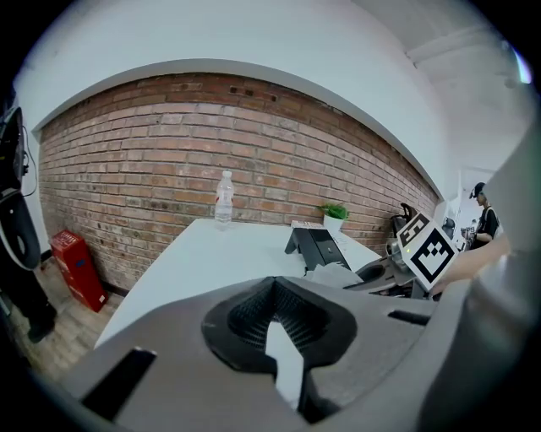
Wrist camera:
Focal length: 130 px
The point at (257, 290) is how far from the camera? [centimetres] Approximately 8.5 centimetres.
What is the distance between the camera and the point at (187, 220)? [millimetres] Approximately 554 millimetres.
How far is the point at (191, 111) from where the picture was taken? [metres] Approximately 0.425 metres.
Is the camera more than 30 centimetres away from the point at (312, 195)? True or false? True.
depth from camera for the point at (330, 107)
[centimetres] Approximately 54.8 centimetres.
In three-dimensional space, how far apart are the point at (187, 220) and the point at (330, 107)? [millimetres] Approximately 972 millimetres.
